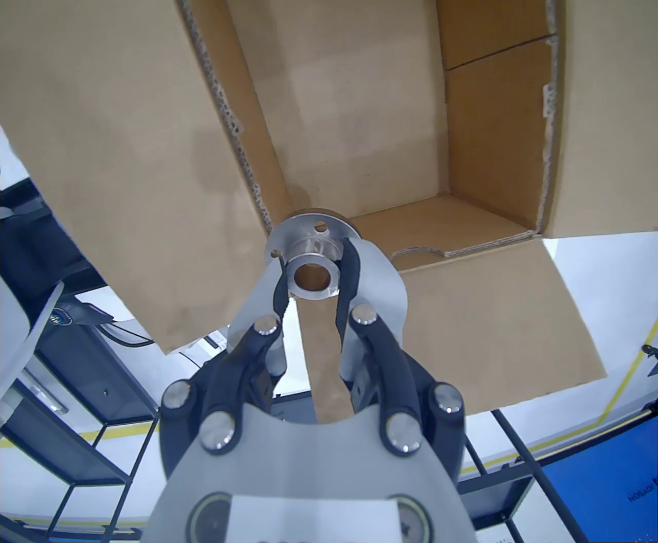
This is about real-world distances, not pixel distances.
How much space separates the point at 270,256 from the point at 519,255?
21.7 centimetres

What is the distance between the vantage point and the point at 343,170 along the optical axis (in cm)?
32.3

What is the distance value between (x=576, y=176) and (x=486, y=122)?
9.9 cm

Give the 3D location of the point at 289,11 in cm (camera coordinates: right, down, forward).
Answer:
(-3.2, -27.0, 24.4)

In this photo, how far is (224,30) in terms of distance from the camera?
20.2 centimetres

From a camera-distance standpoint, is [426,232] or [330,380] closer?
[330,380]

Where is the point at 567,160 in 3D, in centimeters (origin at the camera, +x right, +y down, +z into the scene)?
(19.0, -7.8, 16.9)

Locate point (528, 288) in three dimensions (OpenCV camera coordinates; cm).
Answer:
(17.6, 2.2, 19.5)

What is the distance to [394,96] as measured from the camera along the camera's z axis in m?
0.285

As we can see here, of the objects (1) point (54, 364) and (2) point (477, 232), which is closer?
(2) point (477, 232)

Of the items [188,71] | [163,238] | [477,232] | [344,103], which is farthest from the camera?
[344,103]

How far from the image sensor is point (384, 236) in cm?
28.5

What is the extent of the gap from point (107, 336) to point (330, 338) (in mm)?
1436

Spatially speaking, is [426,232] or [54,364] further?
[54,364]

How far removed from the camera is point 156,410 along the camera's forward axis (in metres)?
1.386

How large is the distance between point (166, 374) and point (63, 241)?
3.452 feet

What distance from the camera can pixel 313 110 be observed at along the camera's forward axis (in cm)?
29.0

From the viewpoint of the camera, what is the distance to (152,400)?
1.391 m

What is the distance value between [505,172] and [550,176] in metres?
0.047

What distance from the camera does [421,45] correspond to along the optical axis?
0.855 feet

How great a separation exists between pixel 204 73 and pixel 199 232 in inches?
4.09

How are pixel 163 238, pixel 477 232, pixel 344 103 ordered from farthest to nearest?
pixel 344 103 → pixel 477 232 → pixel 163 238

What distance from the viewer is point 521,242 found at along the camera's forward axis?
0.210m
